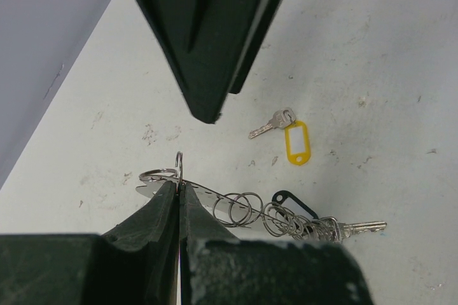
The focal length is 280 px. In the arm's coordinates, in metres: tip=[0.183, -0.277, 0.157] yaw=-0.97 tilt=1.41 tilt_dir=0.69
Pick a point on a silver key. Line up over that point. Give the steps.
Silver key: pixel (344, 230)
Going straight down, the gripper lands at: (263, 237)
Offset right in the image ≈ 0.069 m
Offset up in the image ≈ -0.001 m
Image right, in the arm's axes = (cos(yaw), sin(yaw)) = (cos(-0.97), sin(-0.97)) = (0.565, -0.825)
Image up, in the arm's axes = (-sin(yaw), cos(yaw)) = (0.825, 0.565)
Move = offset right * image right + offset up * image up = 0.069 * (0.565, -0.825) + (-0.001) * (0.825, 0.565) = (0.038, -0.057) m
Target = tip + move = (0.183, -0.277) + (0.038, -0.057) = (0.221, -0.334) m
Distance to move = sqrt(0.038^2 + (-0.057)^2) = 0.069 m
Lined up before the move (within 0.02 m)? 0.069 >= 0.02, so no
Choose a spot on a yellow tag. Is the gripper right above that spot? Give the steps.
Yellow tag: pixel (296, 131)
Going straight down, the gripper lands at: (263, 237)
Offset right in the image ≈ 0.049 m
Offset up in the image ≈ 0.101 m
Image right, in the arm's axes = (cos(yaw), sin(yaw)) = (cos(-0.97), sin(-0.97)) = (0.565, -0.825)
Image up, in the arm's axes = (-sin(yaw), cos(yaw)) = (0.825, 0.565)
Move = offset right * image right + offset up * image up = 0.049 * (0.565, -0.825) + 0.101 * (0.825, 0.565) = (0.111, 0.017) m
Target = tip + move = (0.183, -0.277) + (0.111, 0.017) = (0.294, -0.260) m
Distance to move = sqrt(0.111^2 + 0.017^2) = 0.112 m
Lined up (within 0.02 m)? 0.112 >= 0.02, so no
